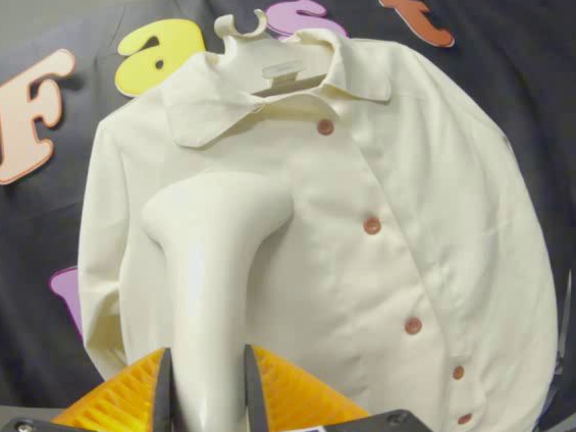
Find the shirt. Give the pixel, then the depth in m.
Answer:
[368,235], 0.248 m

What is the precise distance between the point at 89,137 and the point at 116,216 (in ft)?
1.62

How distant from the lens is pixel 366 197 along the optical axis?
0.26m

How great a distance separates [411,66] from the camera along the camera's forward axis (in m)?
0.34

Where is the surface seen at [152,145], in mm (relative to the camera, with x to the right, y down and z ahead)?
(-109, -67, 250)

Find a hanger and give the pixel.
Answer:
(257, 47)

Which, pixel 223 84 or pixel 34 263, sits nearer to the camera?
pixel 223 84

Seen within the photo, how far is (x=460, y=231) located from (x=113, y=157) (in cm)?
30.7

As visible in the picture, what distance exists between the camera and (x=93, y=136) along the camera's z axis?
59.2 cm

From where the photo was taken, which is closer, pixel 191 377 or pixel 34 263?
pixel 191 377

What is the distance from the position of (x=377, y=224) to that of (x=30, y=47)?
998mm

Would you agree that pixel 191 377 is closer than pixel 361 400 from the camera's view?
Yes

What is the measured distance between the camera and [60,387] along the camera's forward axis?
1.614 ft

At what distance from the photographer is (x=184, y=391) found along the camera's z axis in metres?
0.11

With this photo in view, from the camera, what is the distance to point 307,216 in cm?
24.5

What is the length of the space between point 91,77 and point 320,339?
77.3 centimetres

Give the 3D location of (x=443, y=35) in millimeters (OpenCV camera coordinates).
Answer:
(545, -638, 837)

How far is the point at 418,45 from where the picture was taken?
0.80 metres

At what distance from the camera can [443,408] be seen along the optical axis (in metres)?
0.21
